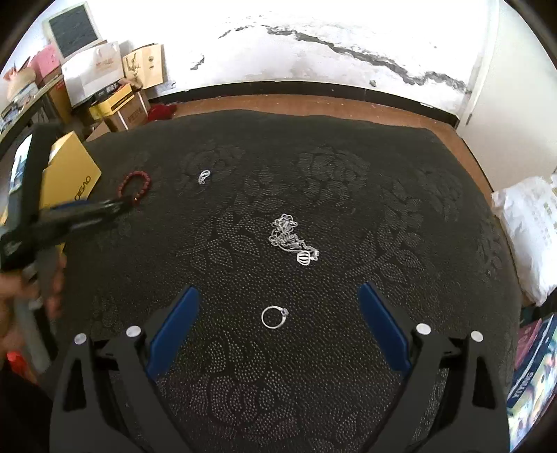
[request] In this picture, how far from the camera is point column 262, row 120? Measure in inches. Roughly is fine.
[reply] 12in
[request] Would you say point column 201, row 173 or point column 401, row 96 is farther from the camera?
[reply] Point column 401, row 96
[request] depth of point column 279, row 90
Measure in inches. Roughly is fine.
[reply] 49in
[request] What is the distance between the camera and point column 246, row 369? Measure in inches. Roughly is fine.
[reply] 6in
